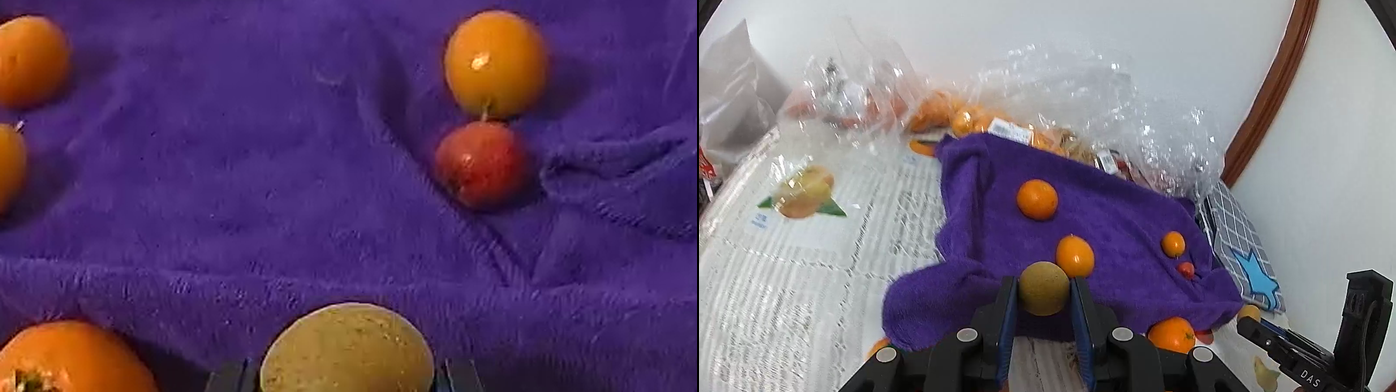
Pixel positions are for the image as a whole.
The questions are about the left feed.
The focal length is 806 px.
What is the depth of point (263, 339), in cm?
16.7
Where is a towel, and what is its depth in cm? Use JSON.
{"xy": [304, 154], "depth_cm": 25.1}
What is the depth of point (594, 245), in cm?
19.4
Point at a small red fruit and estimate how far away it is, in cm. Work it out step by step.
Location: (482, 163)
Edge pixels: (456, 127), (512, 201)
Apparent size = √((512 - 456)² + (201 - 127)²) = 93 px
Physical size ≈ 2.5 cm
Distance from the camera = focal length · physical size / apparent size = 806 · 2.5 / 93 = 21.7 cm
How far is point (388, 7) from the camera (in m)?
0.311
